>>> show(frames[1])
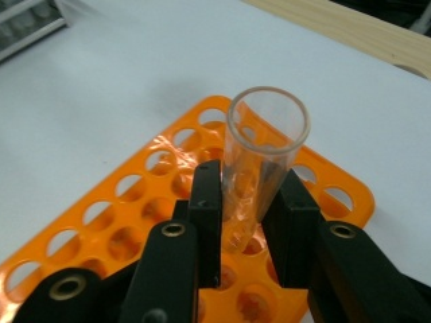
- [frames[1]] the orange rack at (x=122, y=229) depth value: 15 centimetres
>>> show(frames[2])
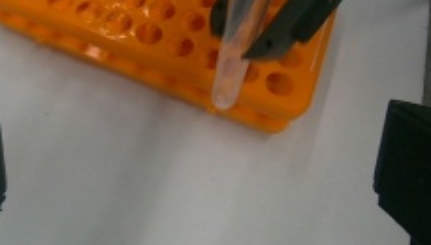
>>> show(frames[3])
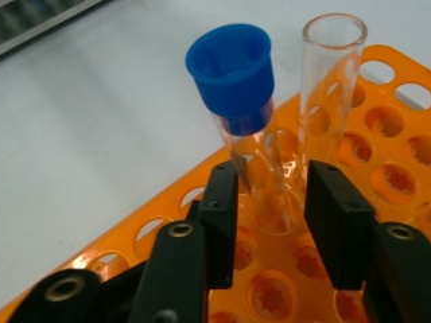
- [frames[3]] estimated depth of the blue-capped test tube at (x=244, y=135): 5 centimetres
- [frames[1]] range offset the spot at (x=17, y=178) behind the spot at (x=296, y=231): 15 centimetres
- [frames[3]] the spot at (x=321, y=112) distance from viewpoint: 9 centimetres
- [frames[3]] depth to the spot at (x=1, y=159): 22 centimetres
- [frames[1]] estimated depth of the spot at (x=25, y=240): 20 centimetres
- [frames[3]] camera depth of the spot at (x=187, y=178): 13 centimetres
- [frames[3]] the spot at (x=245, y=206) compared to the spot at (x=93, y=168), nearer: the spot at (x=245, y=206)
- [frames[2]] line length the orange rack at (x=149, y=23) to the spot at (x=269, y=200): 14 centimetres
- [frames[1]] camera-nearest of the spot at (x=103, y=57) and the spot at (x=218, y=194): the spot at (x=218, y=194)
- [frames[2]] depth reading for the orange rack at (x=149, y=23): 27 centimetres
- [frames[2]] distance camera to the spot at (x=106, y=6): 27 centimetres
